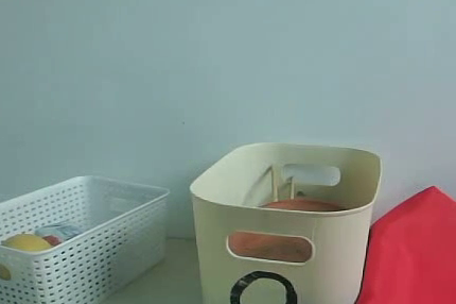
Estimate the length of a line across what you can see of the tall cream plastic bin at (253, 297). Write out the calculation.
Physical size ≈ 15.6 cm
Opposite edges: (196, 238), (365, 243)
Size in the image = √((365 − 196)² + (243 − 238)²) = 169 px
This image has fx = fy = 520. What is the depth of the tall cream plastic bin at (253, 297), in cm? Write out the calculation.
Depth = focal length × physical size ÷ size in the image = 520 × 15.6 ÷ 169 = 48.0 cm
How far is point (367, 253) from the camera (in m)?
0.547
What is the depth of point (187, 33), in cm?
63.5
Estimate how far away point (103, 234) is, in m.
0.553
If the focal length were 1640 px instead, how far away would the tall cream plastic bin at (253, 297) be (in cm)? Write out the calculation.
Depth = focal length × physical size ÷ size in the image = 1640 × 15.6 ÷ 169 = 151.4 cm
